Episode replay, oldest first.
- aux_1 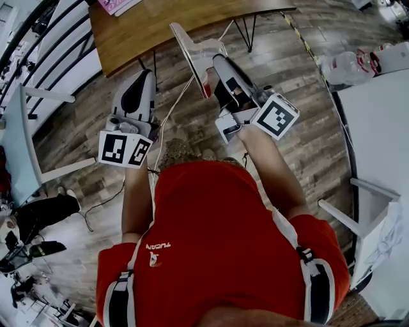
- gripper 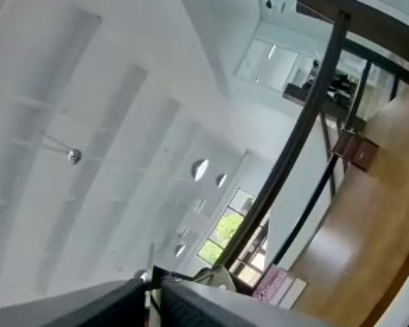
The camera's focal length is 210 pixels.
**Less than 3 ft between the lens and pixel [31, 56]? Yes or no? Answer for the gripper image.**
No

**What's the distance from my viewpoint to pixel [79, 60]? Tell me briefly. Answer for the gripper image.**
7.5 ft.

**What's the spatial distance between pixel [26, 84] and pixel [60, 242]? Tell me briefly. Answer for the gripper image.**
9.6 ft or so.

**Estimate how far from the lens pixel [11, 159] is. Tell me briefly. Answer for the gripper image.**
Depth: 6.5 ft.

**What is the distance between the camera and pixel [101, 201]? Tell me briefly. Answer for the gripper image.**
12.3 ft.

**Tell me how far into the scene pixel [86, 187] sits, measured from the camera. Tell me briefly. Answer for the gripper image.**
Around 10.9 ft.

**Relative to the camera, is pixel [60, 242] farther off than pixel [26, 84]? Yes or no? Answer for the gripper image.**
Yes

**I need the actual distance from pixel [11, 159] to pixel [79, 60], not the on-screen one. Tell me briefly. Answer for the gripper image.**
About 5.3 ft, straight-line.

